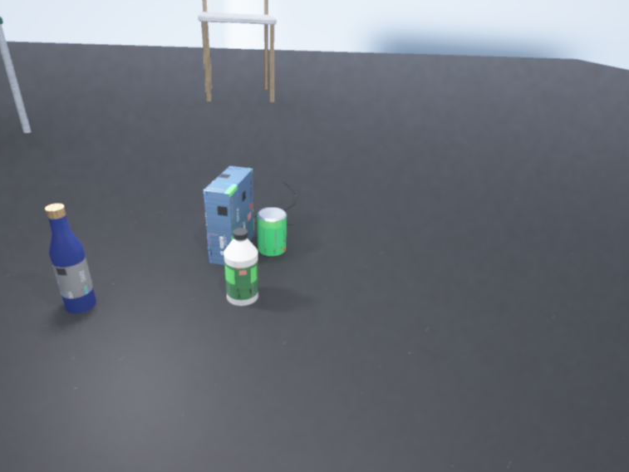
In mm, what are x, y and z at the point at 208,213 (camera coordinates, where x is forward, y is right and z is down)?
(1014, -251, -52)

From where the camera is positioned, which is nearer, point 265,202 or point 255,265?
point 255,265

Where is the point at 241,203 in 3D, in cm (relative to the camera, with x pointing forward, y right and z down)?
(106.8, -18.1, -8.1)

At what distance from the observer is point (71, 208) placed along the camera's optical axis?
1.30 metres

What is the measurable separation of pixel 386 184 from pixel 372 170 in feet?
0.45

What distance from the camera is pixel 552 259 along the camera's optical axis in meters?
1.18

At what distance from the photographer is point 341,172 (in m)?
1.67

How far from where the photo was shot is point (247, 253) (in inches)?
35.21

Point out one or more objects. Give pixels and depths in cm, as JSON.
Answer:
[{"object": "can", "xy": [272, 232], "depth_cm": 108.4}, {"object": "box", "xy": [228, 209], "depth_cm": 99.7}, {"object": "bottle", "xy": [241, 269], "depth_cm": 89.9}]

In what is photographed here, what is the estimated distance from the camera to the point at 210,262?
108.2 centimetres

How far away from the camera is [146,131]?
6.565 feet

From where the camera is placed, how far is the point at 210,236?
41.09 inches

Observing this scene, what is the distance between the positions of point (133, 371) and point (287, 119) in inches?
70.24

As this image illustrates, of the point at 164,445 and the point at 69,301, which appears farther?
the point at 69,301

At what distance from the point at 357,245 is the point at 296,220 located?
0.22 metres

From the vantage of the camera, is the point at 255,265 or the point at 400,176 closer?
the point at 255,265

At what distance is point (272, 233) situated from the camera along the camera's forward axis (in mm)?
1086

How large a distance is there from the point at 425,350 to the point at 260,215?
1.661ft
